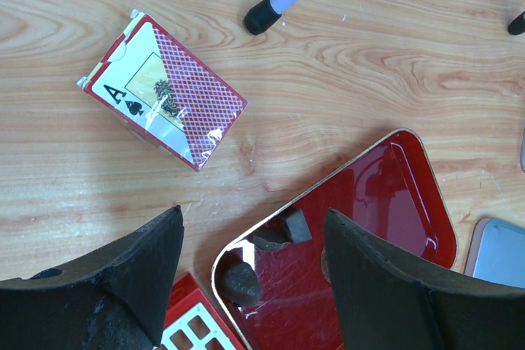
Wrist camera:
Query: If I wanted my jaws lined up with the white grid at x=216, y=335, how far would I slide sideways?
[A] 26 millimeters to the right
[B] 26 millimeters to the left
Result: [B]
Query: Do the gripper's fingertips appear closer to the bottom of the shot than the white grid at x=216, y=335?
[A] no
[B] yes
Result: [A]
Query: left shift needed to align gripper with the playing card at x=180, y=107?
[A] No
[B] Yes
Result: [B]
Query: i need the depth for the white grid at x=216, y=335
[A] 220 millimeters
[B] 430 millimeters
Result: [A]
